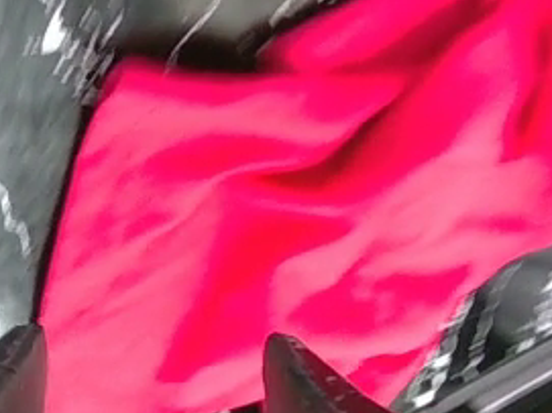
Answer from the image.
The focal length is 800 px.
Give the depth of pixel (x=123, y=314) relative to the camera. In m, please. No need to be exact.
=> It's roughly 0.28 m from the lens.
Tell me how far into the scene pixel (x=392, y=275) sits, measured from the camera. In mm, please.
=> It's roughly 326 mm from the lens.
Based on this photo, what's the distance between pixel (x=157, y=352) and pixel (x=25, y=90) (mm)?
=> Roughly 123 mm in a straight line.
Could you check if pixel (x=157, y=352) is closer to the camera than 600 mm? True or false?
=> True.
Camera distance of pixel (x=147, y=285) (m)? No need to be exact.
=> Depth: 0.28 m.
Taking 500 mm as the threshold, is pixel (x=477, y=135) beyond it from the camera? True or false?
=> False.
